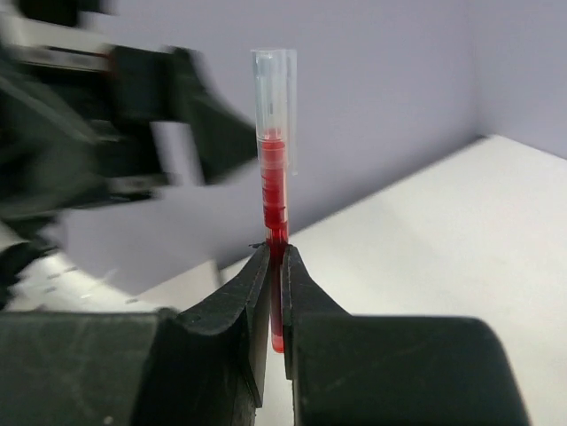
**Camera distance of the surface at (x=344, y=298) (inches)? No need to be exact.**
Around 23 in.

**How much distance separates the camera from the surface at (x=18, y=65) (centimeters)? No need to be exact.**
About 19 cm from the camera.

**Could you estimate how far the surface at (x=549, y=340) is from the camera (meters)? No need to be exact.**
0.42 m from the camera.

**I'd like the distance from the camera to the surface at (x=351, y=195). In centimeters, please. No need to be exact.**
That's 83 cm.

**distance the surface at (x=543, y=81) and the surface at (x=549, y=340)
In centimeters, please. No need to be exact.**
That's roughly 44 cm.

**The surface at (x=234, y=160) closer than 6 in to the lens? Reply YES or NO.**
NO

